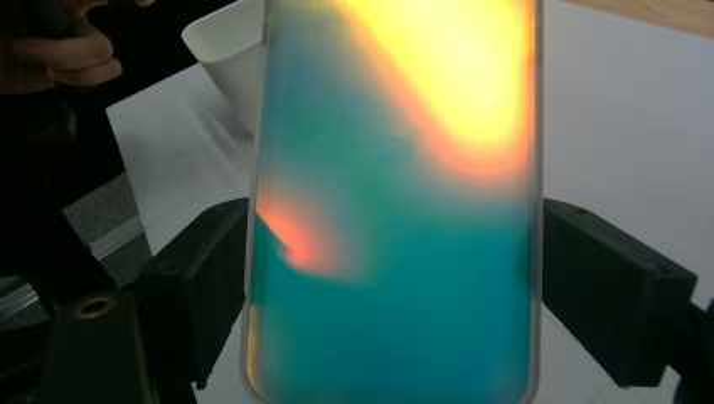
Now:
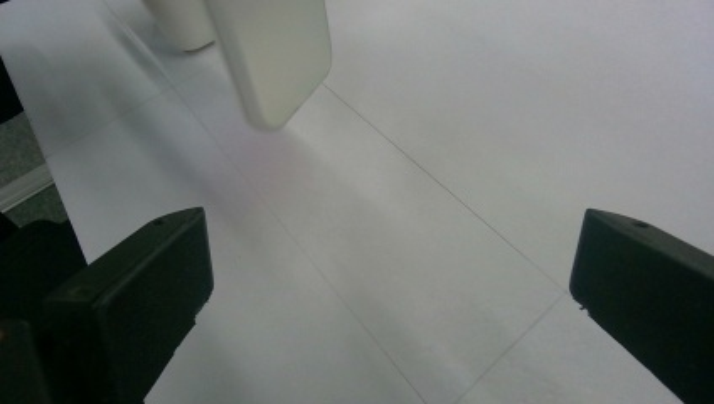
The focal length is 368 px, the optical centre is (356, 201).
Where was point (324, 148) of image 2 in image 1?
hidden
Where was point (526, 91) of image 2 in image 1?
[566, 167]
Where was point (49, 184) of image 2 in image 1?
[136, 235]
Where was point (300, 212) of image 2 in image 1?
hidden
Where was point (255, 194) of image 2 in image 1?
hidden
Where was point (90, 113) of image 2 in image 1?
[179, 191]
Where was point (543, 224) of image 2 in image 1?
hidden
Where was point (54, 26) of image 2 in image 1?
[157, 117]
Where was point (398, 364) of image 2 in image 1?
out of view
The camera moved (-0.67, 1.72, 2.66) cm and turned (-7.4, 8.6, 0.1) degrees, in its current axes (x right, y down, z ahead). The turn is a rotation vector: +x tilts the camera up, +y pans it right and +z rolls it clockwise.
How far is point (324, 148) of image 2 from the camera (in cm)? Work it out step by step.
Same point in image 1: hidden, so can't triangulate
Depth by eye ≈ 25.5 cm
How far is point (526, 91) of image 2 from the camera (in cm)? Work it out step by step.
Same point in image 1: (566, 167)
Lens distortion: small
With the camera's turn undone = (566, 167) rotated by (7.4, -8.6, -0.1) degrees = (501, 122)
Shift in y = 122 − 91 = 31 px
Pixels from centre = 122 − 201 = -79 px
Depth = (focal length × move down − pixels from centre × move ahead) / shift = (368 × 1.72 − (-79) × 2.66) / 31 = (632.96 − (-210.14)) / 31 = 843.1 / 31 = 27.2 cm
